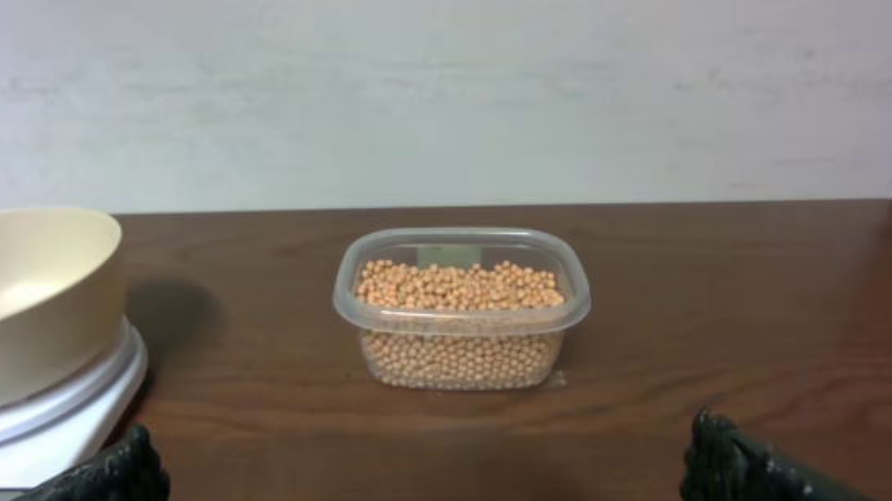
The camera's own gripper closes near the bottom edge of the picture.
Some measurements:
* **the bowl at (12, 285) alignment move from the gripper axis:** Left by 0.290 m / down by 0.082 m.
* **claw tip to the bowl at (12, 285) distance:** 0.404 m.
